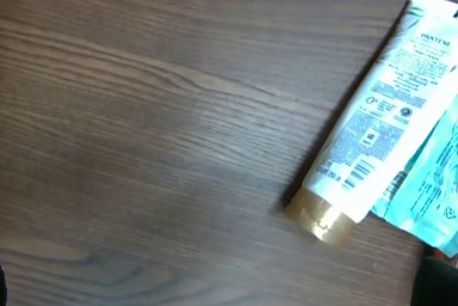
In the end effector's frame, what displacement reaches the tube at pixel column 447, row 35? (Unit: cm) Answer: 18.5 cm to the right, 1.7 cm up and 22.4 cm forward in the gripper frame.
the small barcode at pixel column 360, row 171 less than 44 cm from the end effector fingertips Answer: yes
